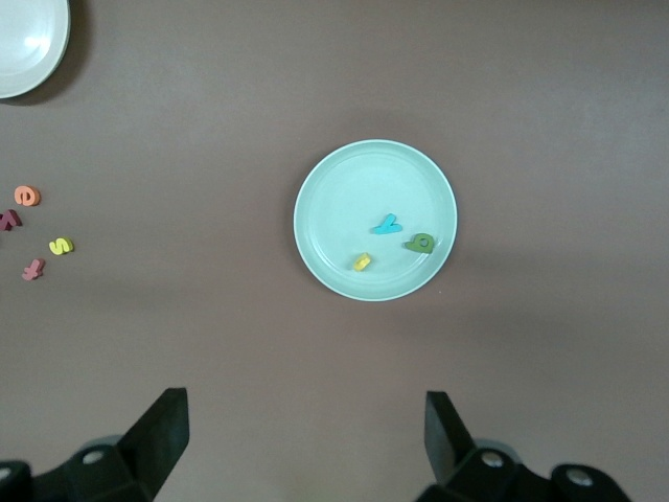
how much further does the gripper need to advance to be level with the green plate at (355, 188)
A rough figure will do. 35 cm
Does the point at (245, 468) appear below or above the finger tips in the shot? below
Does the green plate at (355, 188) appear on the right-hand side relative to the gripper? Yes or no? yes
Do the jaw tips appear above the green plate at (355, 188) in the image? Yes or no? no
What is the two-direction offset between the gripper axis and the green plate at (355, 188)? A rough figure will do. right by 4 cm; up by 10 cm
